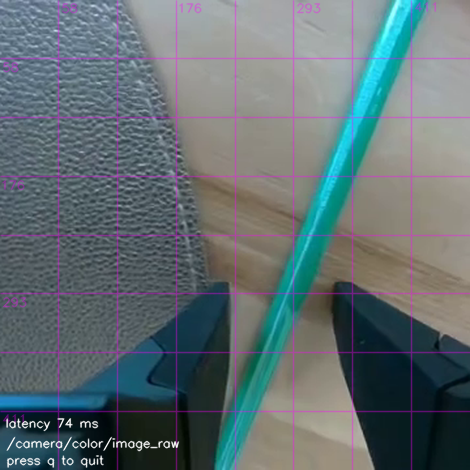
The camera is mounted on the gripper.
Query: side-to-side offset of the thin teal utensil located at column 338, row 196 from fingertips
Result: 1.0 centimeters to the right.
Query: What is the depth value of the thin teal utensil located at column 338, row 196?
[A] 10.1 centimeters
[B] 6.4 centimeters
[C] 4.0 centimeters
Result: A
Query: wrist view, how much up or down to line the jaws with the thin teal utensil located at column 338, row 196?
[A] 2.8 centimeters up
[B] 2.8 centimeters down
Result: A
